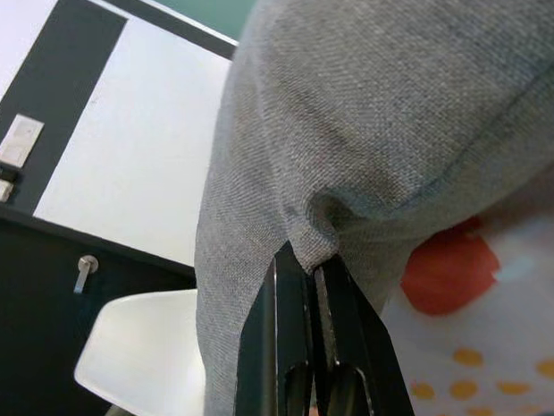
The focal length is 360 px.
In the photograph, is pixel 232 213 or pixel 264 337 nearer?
pixel 264 337

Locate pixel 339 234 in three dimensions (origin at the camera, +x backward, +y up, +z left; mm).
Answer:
(-100, -7, -17)

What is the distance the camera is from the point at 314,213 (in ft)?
0.284

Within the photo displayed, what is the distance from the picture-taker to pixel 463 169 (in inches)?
2.87

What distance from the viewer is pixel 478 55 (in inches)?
2.45

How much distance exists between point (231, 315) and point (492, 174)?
9.8cm

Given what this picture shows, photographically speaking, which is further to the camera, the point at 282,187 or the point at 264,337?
the point at 282,187

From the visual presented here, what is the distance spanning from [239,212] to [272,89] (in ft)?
0.158

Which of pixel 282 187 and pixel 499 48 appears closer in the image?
pixel 499 48

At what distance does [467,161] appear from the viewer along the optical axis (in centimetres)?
7.1

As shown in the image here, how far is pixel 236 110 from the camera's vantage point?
112 millimetres

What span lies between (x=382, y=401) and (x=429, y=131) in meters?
0.051

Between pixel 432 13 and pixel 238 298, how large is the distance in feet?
0.345

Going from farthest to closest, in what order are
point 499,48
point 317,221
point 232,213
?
point 232,213
point 317,221
point 499,48

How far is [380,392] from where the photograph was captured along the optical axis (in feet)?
0.213

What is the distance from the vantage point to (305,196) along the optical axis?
3.40 inches

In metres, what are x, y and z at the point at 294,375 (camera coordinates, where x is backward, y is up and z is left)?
(-0.067, -0.031, -0.003)

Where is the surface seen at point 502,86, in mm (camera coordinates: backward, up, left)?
(-63, 21, -39)

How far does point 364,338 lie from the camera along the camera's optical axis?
0.073 meters

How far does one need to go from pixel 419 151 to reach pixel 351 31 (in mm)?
28

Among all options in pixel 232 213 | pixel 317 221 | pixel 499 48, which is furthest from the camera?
pixel 232 213

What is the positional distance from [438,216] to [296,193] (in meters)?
0.037

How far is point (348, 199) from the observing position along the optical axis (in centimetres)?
8.6
